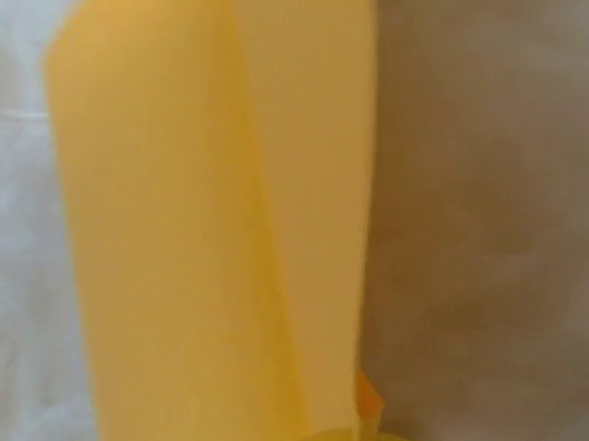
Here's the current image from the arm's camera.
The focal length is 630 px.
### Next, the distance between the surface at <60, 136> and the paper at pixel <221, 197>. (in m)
It comes to 0.080m.

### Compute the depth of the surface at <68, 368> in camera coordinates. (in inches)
8.8in or so.

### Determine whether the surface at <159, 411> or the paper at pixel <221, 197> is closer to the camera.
The paper at pixel <221, 197> is nearer the lens.

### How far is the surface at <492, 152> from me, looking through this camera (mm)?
About 109mm.

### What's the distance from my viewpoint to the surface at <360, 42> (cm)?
It's about 12.5cm away.

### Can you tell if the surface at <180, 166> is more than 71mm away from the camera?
Yes

